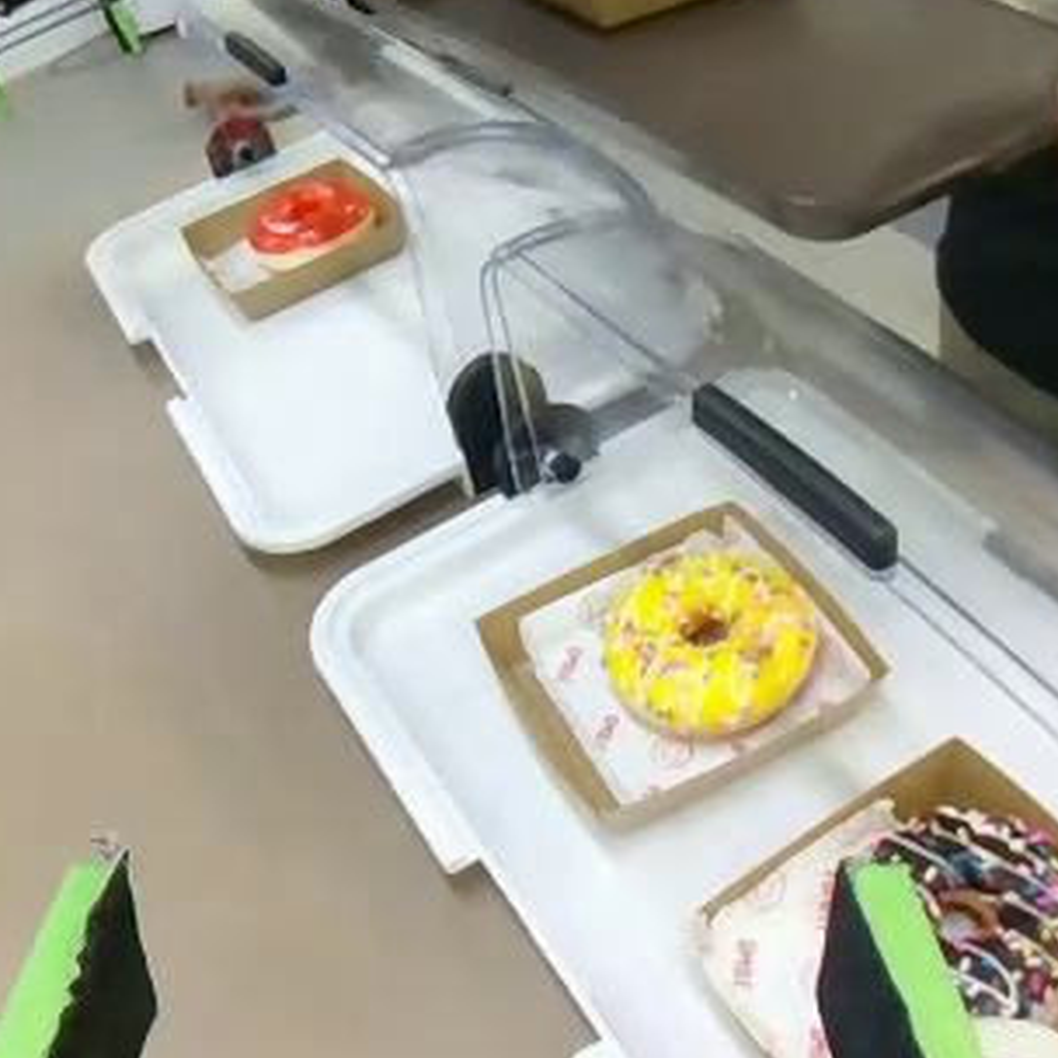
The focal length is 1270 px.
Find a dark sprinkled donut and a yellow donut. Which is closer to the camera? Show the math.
Dark sprinkled donut: at (1000, 892), depth ≈ 42.0 cm
Yellow donut: at (715, 635), depth ≈ 55.3 cm
Comparison: 42.0 < 55.3
Answer: dark sprinkled donut
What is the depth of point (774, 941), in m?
0.461
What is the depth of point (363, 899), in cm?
53.7
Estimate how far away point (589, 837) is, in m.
0.523
